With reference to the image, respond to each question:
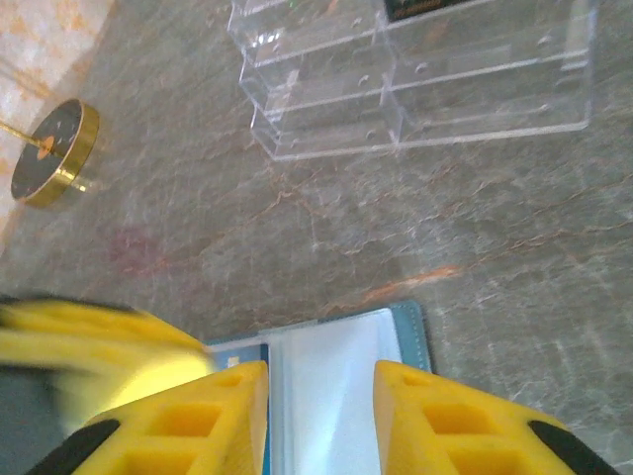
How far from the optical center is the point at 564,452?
56 mm

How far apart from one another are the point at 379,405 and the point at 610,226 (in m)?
0.147

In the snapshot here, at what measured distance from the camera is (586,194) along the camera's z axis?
177mm

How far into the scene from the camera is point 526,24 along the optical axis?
0.225 m

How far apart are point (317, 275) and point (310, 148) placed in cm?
9.6

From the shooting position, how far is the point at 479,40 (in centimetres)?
23.8

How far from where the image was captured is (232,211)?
0.296 m

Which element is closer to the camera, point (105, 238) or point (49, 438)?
point (49, 438)

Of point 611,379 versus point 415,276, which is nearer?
point 611,379

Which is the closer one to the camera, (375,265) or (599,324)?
(599,324)

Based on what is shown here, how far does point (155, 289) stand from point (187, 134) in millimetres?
154

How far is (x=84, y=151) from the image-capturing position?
0.467m

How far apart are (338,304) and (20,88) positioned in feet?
2.159

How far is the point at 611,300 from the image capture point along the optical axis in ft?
0.518

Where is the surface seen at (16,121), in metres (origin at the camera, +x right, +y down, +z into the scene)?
(-0.467, -0.174, 0.589)

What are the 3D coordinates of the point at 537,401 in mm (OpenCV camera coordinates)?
(90, 69, 158)

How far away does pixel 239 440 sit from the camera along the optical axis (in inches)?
2.51
